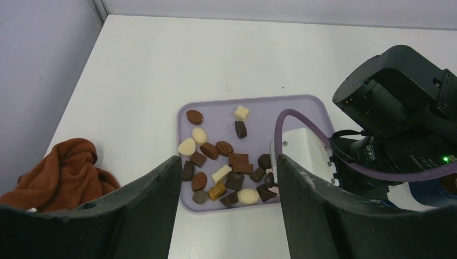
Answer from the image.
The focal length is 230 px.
Distance the end effector must still advance to come level with the chocolate located at 240,127?
[1] 54.8 cm [2] 20.6 cm [3] 33.6 cm
2
Looking at the gripper, is the chocolate located at 240,127 off to its left or its right?
[1] right [2] left
1
So how far away from us is the lavender tray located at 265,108 in this picture?
[1] 75.9 cm [2] 49.0 cm [3] 20.4 cm [4] 31.7 cm
2
Measure the sideways offset of the lavender tray from the jaws.
[1] left by 7.5 cm [2] right by 7.5 cm
2
